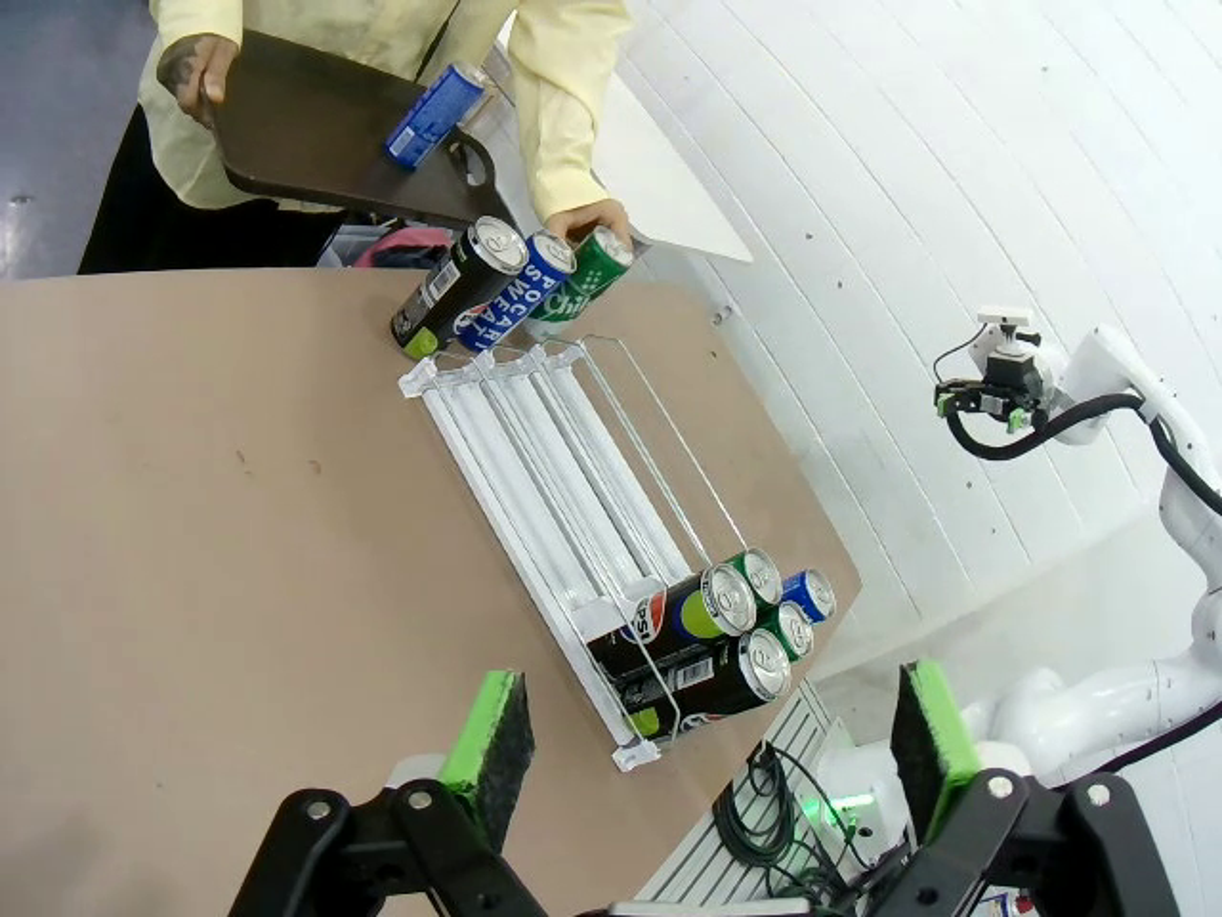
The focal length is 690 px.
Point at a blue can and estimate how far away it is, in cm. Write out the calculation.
Pixel: (548, 256)
Opposite edges: (463, 343), (564, 242)
Apparent size = √((564 − 463)² + (343 − 242)²) = 143 px
Actual size ≈ 13.2 cm
Distance from the camera = focal length × actual size ÷ apparent size = 690 × 13.2 ÷ 143 = 63.7 cm
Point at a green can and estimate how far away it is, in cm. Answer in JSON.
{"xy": [604, 258], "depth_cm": 64.0}
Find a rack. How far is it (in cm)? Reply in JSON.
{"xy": [583, 533], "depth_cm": 63.3}
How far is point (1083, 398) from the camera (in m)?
0.781
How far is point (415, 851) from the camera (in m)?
0.089
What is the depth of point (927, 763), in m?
0.102
